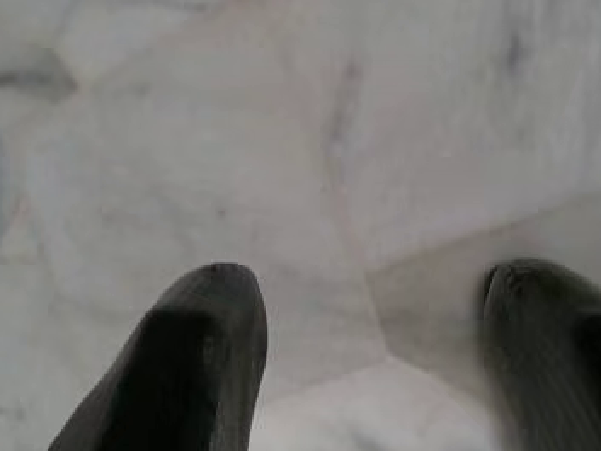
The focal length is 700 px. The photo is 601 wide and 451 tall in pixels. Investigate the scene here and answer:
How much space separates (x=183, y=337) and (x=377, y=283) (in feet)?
2.007

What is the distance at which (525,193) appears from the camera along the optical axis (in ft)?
2.141

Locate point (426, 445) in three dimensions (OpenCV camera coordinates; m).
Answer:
(0.121, 0.211, 0.660)

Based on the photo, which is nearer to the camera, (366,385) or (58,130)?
(366,385)

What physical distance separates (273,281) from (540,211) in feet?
0.878

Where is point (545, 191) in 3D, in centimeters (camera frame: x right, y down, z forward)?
(23.2, -3.2, 64.9)

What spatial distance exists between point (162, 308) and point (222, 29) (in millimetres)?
678

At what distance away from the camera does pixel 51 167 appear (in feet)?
2.482

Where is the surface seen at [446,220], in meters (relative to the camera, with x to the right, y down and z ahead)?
(0.141, -0.005, 0.666)

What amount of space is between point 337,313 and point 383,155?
0.162 metres

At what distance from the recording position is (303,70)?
70.1 cm

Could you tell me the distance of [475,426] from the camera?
65.2 cm

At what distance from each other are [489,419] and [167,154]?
41.6 centimetres

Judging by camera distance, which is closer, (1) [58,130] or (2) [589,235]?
(2) [589,235]

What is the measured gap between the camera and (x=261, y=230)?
2.301ft

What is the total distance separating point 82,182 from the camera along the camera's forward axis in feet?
2.450

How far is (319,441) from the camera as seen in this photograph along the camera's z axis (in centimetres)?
67.9

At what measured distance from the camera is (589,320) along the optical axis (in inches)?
2.86

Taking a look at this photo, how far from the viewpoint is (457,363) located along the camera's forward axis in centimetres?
65.7

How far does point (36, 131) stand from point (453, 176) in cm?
44.9
